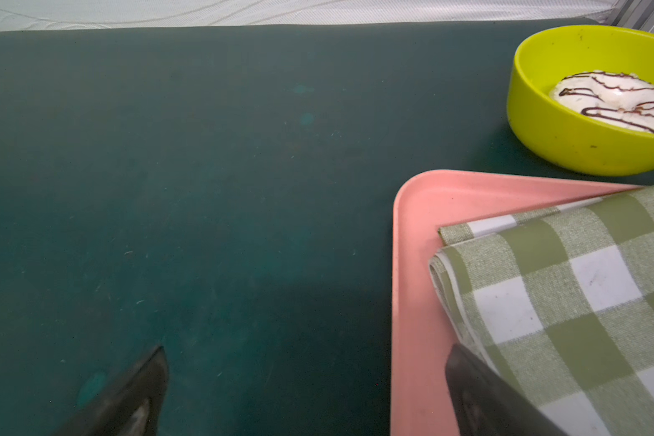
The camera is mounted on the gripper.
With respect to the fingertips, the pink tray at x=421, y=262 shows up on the right side of the frame.
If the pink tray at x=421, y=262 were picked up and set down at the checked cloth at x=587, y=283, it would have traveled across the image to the right.
